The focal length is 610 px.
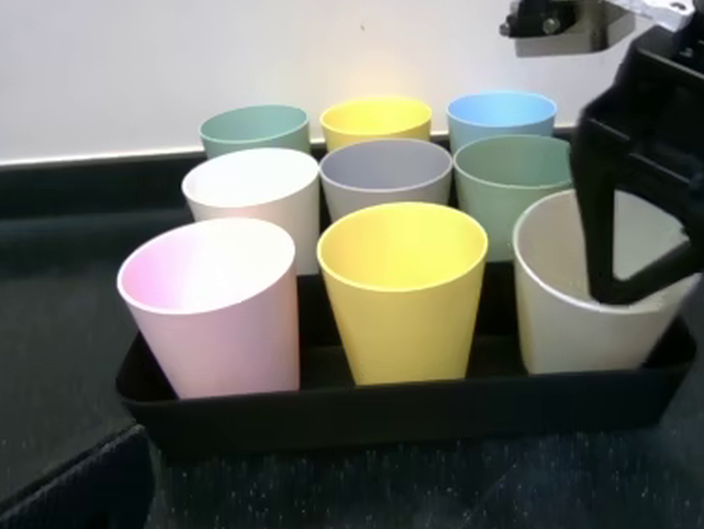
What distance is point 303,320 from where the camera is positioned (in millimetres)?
349

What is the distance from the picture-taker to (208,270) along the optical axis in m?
0.312

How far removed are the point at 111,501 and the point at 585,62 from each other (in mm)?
494

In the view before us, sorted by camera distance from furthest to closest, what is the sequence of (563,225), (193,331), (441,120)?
(441,120) → (563,225) → (193,331)

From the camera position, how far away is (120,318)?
0.401m

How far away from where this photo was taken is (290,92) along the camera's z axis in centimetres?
50.1

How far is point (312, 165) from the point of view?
1.224ft

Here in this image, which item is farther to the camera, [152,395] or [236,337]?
[152,395]

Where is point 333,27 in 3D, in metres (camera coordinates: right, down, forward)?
(-0.013, -0.183, 0.474)

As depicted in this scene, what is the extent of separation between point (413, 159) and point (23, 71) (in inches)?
12.90

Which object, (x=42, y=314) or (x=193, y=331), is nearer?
(x=193, y=331)

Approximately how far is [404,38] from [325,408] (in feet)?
1.050

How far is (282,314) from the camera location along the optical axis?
27.7cm

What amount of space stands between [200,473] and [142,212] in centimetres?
30.2

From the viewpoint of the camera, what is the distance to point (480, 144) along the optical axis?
373 mm

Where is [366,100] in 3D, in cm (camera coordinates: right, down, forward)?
(1.2, -12.2, 45.5)

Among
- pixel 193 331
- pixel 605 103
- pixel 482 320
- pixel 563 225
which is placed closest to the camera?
pixel 605 103

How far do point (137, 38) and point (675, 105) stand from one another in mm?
419

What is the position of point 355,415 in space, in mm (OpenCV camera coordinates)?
(2, 69, 277)

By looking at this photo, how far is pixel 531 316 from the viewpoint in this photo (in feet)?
0.907

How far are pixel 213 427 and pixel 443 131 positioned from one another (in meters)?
0.322

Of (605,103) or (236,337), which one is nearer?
(605,103)

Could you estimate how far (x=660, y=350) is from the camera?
11.52 inches
